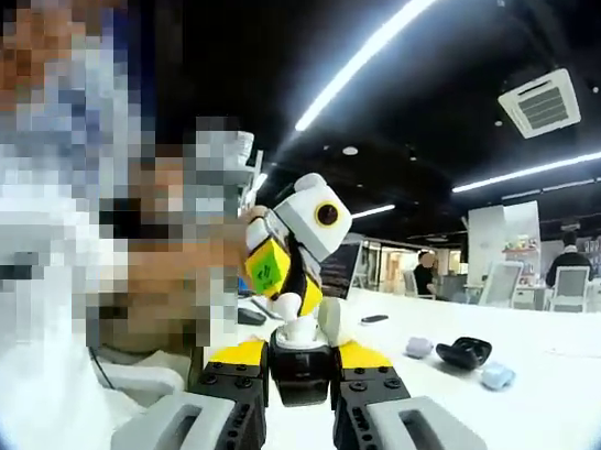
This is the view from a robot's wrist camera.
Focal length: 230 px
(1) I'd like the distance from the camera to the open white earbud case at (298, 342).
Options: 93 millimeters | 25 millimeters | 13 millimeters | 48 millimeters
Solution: 93 millimeters
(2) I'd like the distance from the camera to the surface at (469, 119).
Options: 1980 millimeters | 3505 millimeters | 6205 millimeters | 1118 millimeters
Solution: 1980 millimeters
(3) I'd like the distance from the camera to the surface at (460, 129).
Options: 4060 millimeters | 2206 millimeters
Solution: 2206 millimeters
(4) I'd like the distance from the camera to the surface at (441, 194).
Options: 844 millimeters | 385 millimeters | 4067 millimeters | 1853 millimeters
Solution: 4067 millimeters
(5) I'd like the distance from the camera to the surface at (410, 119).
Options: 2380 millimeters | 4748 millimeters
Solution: 2380 millimeters
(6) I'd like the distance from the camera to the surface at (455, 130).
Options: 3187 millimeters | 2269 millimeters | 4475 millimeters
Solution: 2269 millimeters
